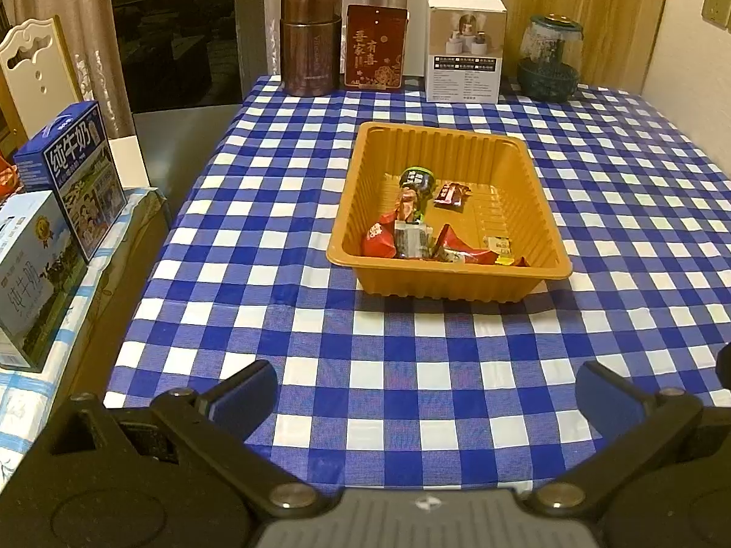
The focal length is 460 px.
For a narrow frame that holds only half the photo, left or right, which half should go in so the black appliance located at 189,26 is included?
left
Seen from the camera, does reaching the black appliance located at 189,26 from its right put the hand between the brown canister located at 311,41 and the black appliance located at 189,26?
yes
